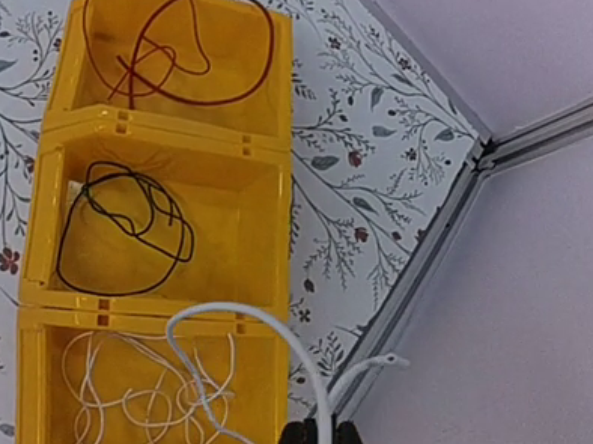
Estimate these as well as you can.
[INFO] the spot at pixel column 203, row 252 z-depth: 16 in
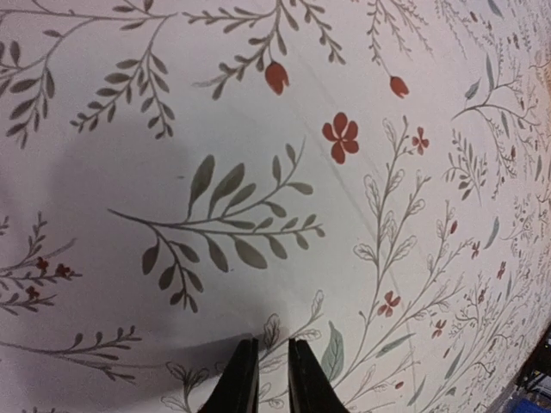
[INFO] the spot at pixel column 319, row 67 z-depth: 4 in
